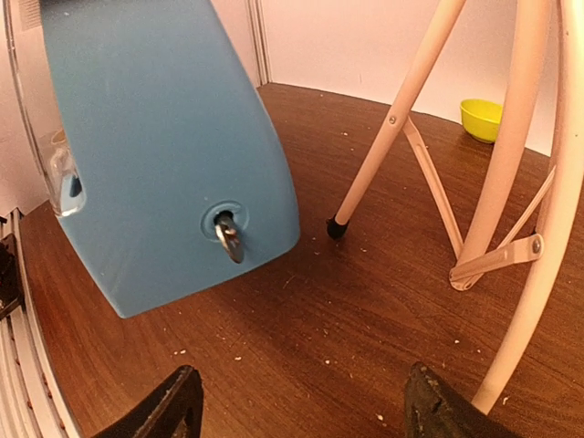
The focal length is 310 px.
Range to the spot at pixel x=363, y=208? Around 360 millimetres.
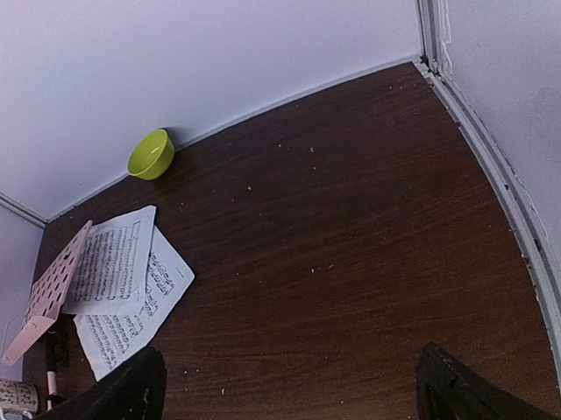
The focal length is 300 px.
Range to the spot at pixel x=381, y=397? Around 259 millimetres.
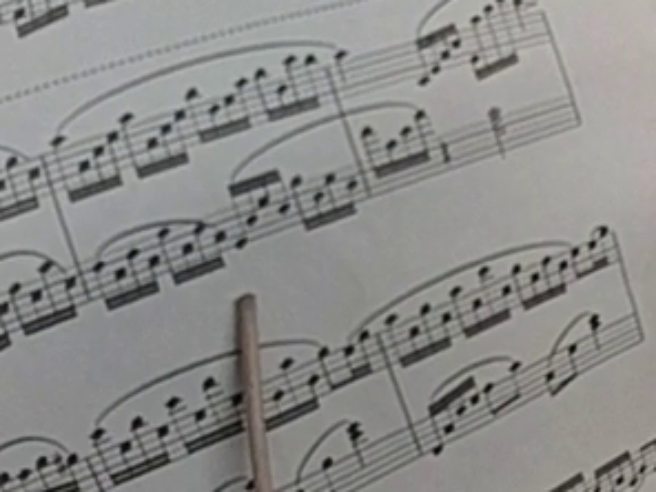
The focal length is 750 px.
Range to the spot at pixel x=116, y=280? Around 116 millimetres.
